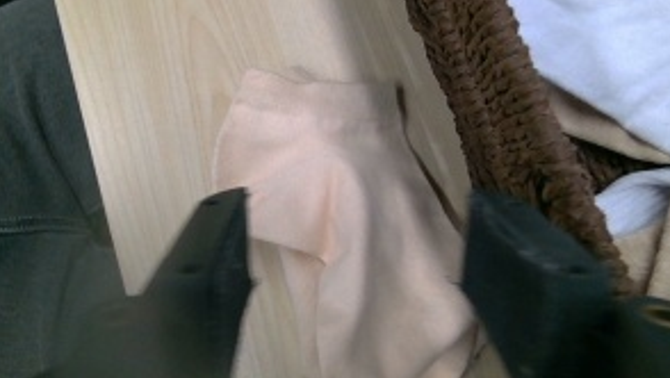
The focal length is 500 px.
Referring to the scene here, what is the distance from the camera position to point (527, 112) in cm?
11.2

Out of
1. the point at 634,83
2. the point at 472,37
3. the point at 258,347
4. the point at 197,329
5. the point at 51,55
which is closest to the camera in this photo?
the point at 197,329

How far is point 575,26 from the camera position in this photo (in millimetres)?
197

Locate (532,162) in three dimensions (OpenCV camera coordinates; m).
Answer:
(0.043, -0.006, 0.110)

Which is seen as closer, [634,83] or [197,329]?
[197,329]

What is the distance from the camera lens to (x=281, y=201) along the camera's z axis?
19.9 cm

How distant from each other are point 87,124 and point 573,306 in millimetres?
239

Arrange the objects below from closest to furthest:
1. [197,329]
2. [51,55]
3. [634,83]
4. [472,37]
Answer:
[197,329] < [472,37] < [634,83] < [51,55]

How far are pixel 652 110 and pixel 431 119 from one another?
8.4cm

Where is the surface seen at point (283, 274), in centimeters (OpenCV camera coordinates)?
(-2.3, 3.9, 22.4)

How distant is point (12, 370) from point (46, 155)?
0.469ft

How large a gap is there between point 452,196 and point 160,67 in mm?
155

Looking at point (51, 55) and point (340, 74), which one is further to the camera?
point (51, 55)

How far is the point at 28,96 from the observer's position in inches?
13.16

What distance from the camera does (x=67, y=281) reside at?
1.067 ft

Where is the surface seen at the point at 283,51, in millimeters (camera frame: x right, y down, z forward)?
(-25, -66, 238)

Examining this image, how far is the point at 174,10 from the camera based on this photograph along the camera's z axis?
9.78 inches

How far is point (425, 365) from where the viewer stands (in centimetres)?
18.2

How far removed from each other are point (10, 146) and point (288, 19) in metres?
0.23

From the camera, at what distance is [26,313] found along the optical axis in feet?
1.01

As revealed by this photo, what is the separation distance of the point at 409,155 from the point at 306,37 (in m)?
0.08

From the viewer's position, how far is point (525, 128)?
0.11 m

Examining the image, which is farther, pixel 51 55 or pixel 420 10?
pixel 51 55
